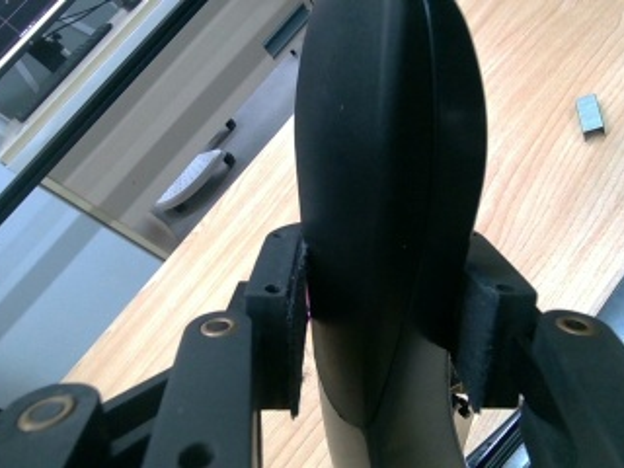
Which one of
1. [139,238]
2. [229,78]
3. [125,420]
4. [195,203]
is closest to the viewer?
[125,420]

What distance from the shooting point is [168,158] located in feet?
4.935

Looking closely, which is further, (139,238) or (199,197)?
(199,197)

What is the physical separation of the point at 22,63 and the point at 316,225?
197.8cm

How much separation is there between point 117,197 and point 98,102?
473 millimetres

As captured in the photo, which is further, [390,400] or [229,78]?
[229,78]

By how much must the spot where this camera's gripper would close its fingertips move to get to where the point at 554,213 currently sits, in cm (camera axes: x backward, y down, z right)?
(-15.9, -2.1, 14.6)

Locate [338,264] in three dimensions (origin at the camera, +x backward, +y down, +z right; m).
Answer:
(-0.085, 0.006, 0.005)

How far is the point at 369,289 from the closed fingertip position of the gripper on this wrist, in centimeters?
3.4

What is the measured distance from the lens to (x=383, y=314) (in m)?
0.080

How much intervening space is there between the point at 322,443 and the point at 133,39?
117.1cm

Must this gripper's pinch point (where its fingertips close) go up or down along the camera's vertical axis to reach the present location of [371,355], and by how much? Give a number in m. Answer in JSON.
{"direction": "down", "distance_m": 0.017}

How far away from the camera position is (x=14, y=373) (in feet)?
4.399

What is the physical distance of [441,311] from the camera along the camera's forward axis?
0.272ft

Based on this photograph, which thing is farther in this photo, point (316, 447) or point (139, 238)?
point (139, 238)

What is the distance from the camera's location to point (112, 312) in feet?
4.784

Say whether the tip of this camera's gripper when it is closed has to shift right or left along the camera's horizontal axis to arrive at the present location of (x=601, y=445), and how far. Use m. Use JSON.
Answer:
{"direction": "right", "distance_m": 0.021}

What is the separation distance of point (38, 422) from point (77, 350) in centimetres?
160.5

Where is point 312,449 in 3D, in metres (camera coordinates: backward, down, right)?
(-0.285, 0.145, 0.001)

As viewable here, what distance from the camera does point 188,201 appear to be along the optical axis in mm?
1994

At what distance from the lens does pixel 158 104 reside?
1.436 m

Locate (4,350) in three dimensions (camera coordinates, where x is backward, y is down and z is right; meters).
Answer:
(-1.307, 0.352, -0.931)

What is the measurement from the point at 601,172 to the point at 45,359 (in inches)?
62.63

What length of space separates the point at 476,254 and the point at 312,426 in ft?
0.808

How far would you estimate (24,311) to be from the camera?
1.304m

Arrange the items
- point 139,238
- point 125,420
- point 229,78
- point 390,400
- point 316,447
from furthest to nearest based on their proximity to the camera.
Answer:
point 229,78, point 139,238, point 316,447, point 390,400, point 125,420

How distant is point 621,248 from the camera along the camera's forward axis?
0.235 metres
